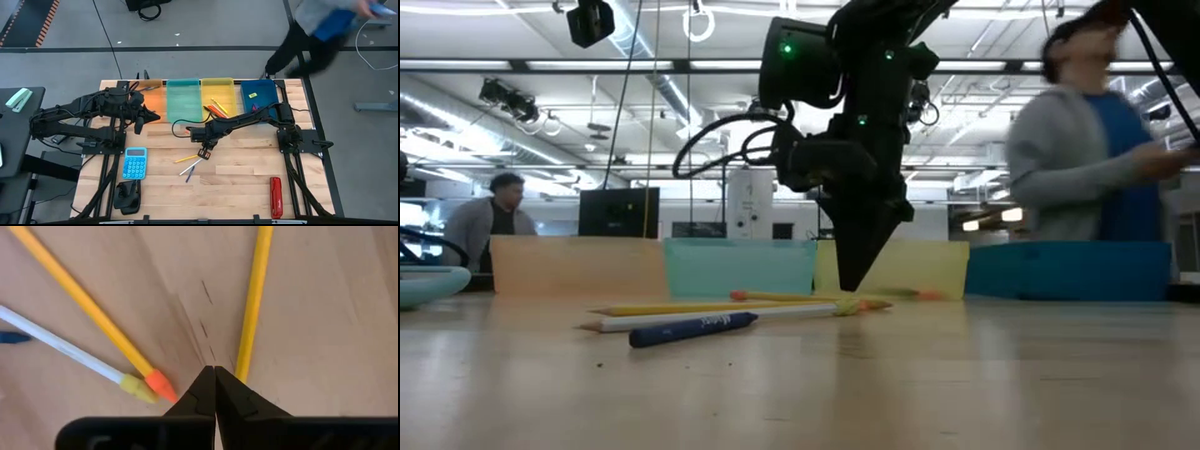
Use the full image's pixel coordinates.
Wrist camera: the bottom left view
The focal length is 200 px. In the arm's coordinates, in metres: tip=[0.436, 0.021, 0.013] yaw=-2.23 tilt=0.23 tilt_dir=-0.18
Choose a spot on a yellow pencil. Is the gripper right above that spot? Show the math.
Yellow pencil: pixel (252, 308)
Spot straight below the gripper: (218, 364)
Error right in the picture ≈ 0.019 m
Error up in the picture ≈ 0.035 m
Picture right, in the arm's axes = (cos(yaw), sin(yaw)) = (cos(-2.23), sin(-2.23)) = (-0.612, -0.790)
Picture up, in the arm's axes = (-sin(yaw), cos(yaw)) = (0.790, -0.612)
Move = error right × picture right + error up × picture up = 0.019 × (-0.612, -0.790) + 0.035 × (0.790, -0.612) = (0.016, -0.036) m
Target = tip + move = (0.436, 0.021) + (0.016, -0.036) = (0.452, -0.015) m
Distance to move = √(0.016² + (-0.036)²) = 0.039 m
Lined up (within 0.02 m)? 0.039 ≥ 0.02, so no
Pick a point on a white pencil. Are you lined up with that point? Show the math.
White pencil: pixel (62, 347)
Spot straight below the gripper: (218, 364)
Error right in the picture ≈ -0.097 m
Error up in the picture ≈ 0.011 m
Picture right, in the arm's axes = (cos(yaw), sin(yaw)) = (cos(-2.23), sin(-2.23)) = (-0.612, -0.790)
Picture up, in the arm's axes = (-sin(yaw), cos(yaw)) = (0.790, -0.612)
Move = error right × picture right + error up × picture up = -0.097 × (-0.612, -0.790) + 0.011 × (0.790, -0.612) = (0.068, 0.070) m
Target = tip + move = (0.436, 0.021) + (0.068, 0.070) = (0.504, 0.091) m
Distance to move = √(0.068² + 0.070²) = 0.098 m
Lined up (within 0.02 m)? 0.098 ≥ 0.02, so no
